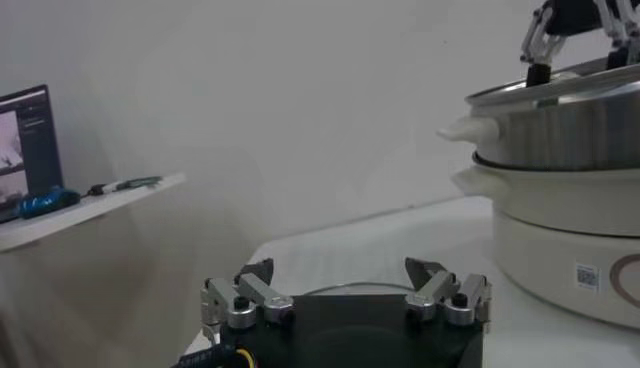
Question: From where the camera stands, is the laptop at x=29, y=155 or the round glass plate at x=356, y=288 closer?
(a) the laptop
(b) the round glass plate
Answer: (b)

